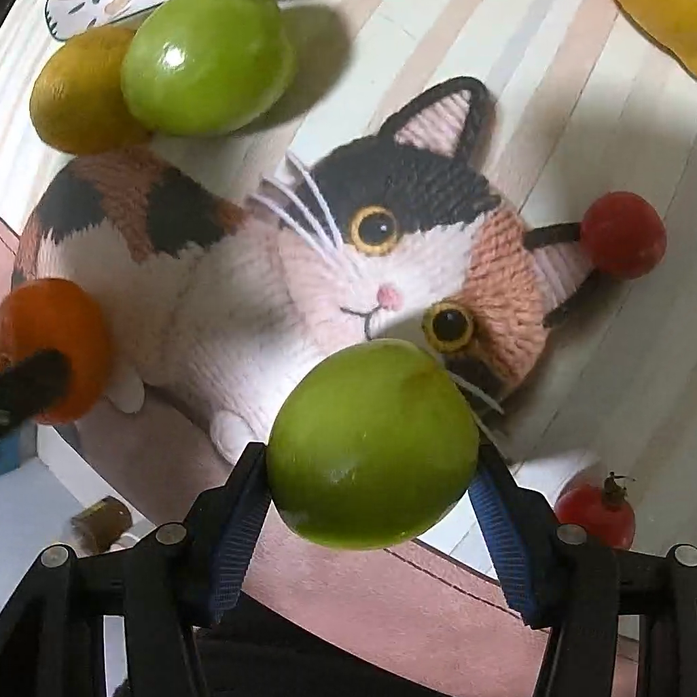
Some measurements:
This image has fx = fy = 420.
The green fruit at 373,441 is roughly 5.4 cm across.
distance from the green fruit at 373,441 to the lemon at 79,113 is roughly 15.1 cm
